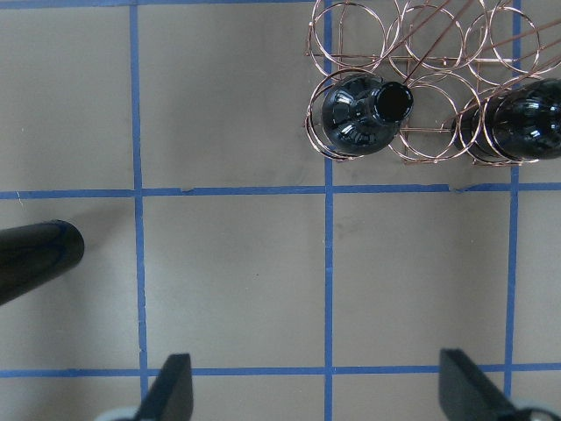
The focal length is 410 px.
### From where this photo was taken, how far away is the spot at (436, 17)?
508 mm.

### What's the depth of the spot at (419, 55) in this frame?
513 mm.

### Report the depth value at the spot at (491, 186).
522 mm.

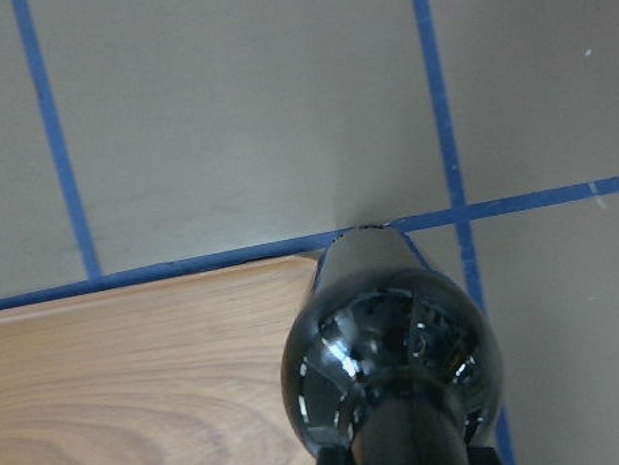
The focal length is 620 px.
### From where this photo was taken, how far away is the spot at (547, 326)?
399 mm.

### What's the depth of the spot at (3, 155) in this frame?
420 mm.

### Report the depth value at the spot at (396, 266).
211 mm.

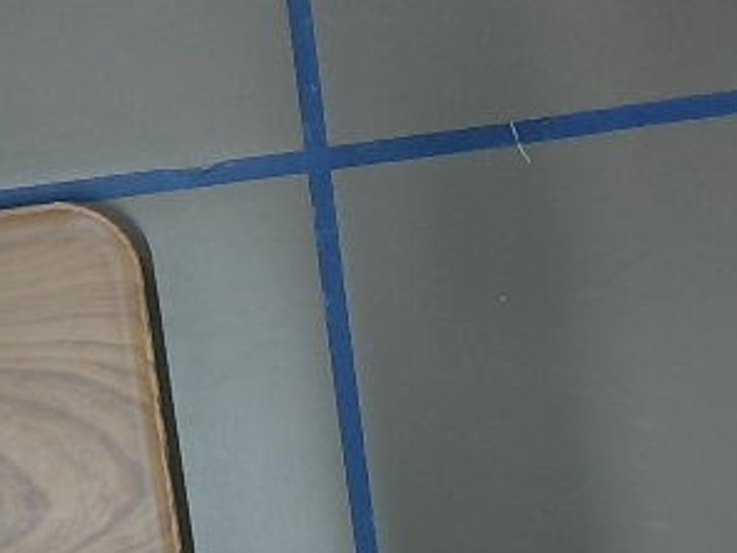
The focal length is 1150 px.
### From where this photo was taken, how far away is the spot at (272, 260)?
507 mm.

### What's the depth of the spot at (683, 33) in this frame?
515 mm.

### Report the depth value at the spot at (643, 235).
518 mm.

